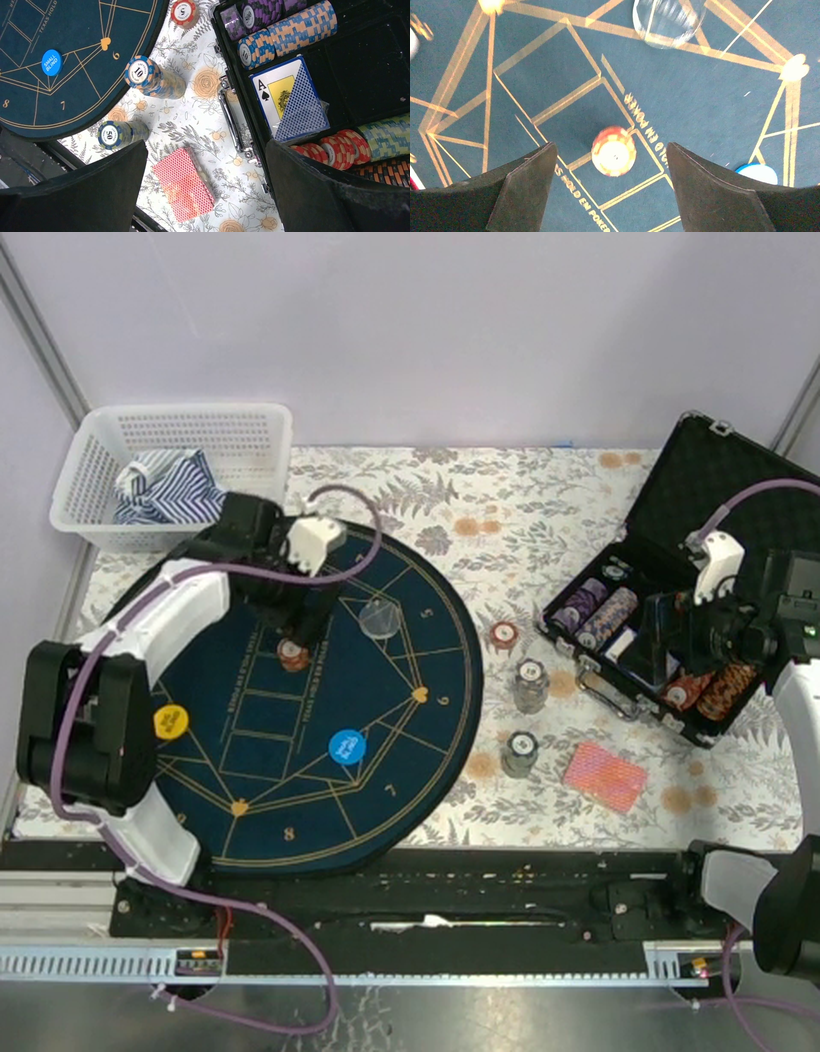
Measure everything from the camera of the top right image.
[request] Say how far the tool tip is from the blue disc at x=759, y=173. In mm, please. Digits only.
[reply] 182
